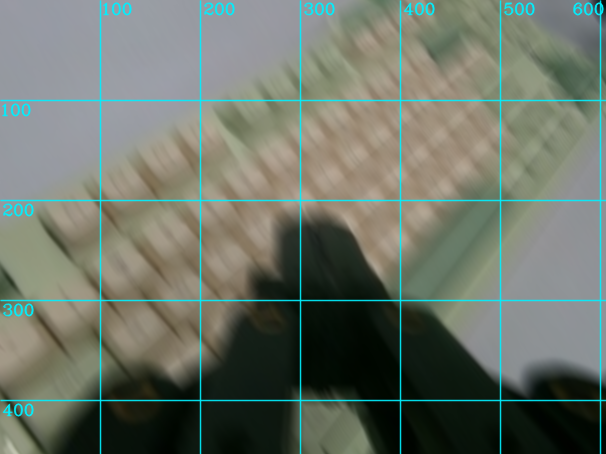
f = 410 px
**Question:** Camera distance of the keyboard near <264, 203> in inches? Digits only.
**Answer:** 6.3

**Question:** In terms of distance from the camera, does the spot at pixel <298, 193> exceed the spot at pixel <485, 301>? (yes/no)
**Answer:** No.

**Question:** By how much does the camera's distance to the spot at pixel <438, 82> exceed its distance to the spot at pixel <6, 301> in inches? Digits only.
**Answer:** 4.0

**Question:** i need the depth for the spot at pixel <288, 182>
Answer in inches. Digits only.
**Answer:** 6.5

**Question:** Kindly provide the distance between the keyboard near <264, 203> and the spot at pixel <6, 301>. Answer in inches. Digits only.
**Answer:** 3.6

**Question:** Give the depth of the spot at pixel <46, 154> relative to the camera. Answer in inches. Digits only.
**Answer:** 7.3

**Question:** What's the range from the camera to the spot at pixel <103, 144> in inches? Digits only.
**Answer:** 7.6

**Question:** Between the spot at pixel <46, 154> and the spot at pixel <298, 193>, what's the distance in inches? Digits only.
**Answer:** 4.9

